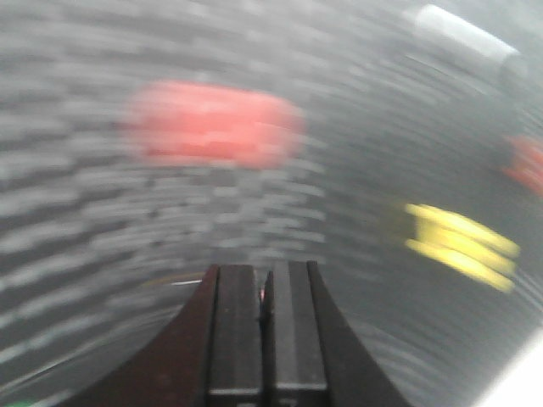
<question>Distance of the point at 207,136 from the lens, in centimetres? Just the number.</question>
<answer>20.1</answer>
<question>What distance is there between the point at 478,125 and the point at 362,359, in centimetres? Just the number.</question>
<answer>28.8</answer>
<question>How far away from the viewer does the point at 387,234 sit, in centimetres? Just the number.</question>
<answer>31.3</answer>
